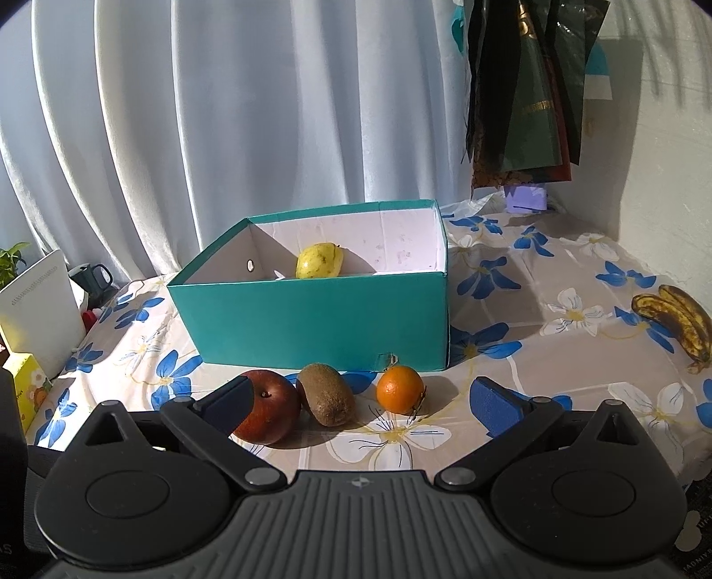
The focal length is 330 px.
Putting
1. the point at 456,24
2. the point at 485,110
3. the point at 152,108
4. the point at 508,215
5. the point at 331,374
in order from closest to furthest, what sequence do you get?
the point at 331,374 → the point at 485,110 → the point at 456,24 → the point at 152,108 → the point at 508,215

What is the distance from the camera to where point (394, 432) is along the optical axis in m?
0.261

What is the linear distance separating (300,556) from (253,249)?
1.648 feet

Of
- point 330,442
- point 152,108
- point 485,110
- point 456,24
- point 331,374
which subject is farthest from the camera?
point 152,108

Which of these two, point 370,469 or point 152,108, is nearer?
point 370,469

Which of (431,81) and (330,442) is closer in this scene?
(330,442)

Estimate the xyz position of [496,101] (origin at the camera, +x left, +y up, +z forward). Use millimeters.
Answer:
(-186, 270, 367)

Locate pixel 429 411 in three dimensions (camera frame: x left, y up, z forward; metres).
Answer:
(-0.060, -0.097, 0.273)

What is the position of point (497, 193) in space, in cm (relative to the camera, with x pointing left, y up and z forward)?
(-29.2, 22.7, 63.8)

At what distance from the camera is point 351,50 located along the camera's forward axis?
1.584ft

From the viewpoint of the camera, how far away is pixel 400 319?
28.3 centimetres

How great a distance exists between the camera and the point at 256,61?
1.504 feet

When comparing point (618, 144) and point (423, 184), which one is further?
point (423, 184)

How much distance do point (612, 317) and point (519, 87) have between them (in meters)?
0.318

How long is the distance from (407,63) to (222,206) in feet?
1.446

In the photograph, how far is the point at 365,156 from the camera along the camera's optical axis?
1.972 ft

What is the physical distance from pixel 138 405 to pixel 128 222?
44.4 centimetres

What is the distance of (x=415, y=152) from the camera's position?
1.951 feet

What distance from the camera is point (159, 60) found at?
39.8 cm

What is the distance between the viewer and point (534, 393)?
10.44 inches

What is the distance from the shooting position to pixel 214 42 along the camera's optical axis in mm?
406

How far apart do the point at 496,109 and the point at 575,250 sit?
26.4 centimetres

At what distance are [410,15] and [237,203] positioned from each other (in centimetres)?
49.2
